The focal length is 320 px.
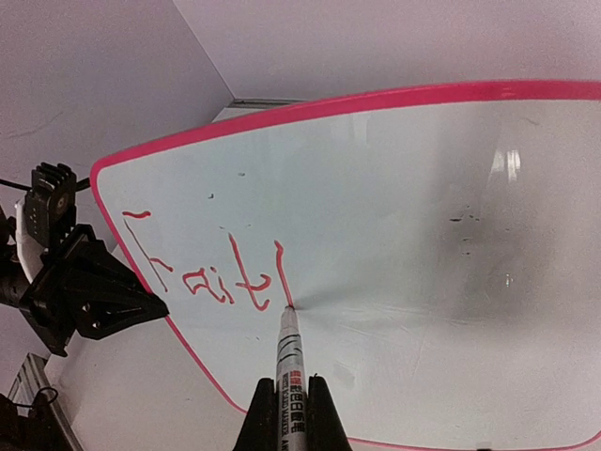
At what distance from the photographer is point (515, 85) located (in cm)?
7.3

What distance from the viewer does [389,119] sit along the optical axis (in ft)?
0.309

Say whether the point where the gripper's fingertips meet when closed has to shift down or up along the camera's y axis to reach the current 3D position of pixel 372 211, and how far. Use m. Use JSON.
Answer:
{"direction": "up", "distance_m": 0.056}

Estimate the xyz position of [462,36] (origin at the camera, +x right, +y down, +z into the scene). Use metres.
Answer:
(0.221, -0.248, 0.335)

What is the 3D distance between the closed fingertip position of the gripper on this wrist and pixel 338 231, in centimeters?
6.0

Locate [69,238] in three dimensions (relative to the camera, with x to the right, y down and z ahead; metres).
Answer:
(-0.183, 0.010, 0.220)

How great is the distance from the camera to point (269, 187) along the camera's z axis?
0.414 feet

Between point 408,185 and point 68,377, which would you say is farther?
point 68,377

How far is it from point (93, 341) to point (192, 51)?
61.4 cm

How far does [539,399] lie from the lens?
0.138m

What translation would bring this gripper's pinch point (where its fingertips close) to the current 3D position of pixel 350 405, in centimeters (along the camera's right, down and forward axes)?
(3.9, 8.0, 11.5)

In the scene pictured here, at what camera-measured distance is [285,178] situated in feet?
0.397

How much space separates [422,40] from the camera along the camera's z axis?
0.377 meters

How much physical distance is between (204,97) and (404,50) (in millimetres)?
454

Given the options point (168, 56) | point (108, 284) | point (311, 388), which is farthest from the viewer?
point (168, 56)

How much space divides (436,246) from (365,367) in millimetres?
97

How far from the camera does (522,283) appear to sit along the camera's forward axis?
106mm

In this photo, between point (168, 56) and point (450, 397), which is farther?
point (168, 56)

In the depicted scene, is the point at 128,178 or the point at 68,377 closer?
the point at 128,178

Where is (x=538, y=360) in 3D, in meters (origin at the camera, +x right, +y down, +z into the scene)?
(0.125, 0.069, 0.123)

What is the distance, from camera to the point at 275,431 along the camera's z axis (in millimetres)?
67

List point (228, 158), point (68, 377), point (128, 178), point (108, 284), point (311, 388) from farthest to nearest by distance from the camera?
1. point (68, 377)
2. point (108, 284)
3. point (128, 178)
4. point (228, 158)
5. point (311, 388)

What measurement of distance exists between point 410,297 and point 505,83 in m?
0.093

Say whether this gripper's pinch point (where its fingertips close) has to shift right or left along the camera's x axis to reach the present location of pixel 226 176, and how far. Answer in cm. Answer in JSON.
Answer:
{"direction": "left", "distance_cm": 3.0}

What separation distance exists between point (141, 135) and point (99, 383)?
1.539 ft

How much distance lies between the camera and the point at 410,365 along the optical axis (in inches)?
6.18

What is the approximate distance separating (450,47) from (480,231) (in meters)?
0.385
